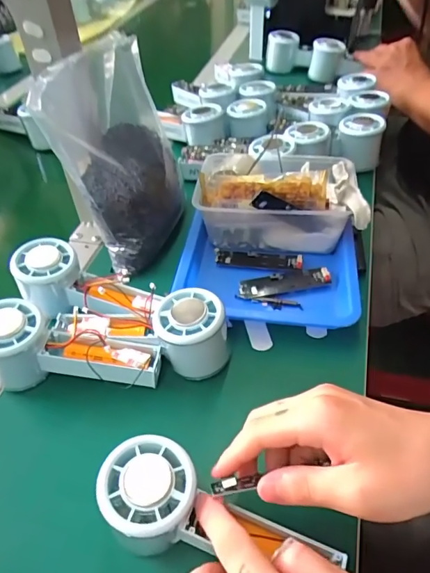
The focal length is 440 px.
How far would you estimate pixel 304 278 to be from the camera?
0.448 metres

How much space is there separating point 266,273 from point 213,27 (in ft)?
6.260

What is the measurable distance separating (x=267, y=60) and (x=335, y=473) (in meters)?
0.858

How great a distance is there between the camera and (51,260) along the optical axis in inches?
15.79

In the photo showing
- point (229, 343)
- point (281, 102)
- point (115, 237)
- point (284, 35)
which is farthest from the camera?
point (284, 35)

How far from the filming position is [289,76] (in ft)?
2.773

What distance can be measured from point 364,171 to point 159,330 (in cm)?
40.4

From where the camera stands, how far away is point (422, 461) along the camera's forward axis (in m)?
0.230

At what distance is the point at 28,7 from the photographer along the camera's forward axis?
37.0 centimetres

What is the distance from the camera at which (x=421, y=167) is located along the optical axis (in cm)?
71.7

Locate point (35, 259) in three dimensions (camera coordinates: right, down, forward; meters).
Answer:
(-0.164, -0.025, 0.402)

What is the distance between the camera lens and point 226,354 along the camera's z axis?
38.9 cm

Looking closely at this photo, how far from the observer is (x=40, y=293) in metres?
0.406

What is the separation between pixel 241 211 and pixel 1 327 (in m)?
0.240

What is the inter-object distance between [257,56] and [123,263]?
2.272ft

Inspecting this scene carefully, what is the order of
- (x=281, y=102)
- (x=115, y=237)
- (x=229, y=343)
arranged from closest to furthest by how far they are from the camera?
(x=229, y=343), (x=115, y=237), (x=281, y=102)

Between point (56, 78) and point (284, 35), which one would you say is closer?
point (56, 78)

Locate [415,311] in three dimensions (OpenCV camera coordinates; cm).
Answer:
(34.1, 4.3, 74.8)

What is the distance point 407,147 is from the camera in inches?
29.11

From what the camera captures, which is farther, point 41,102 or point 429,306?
point 429,306

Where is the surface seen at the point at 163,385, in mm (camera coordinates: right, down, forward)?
(-43, 84, 371)

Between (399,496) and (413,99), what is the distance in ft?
2.030

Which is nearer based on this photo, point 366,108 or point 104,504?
point 104,504
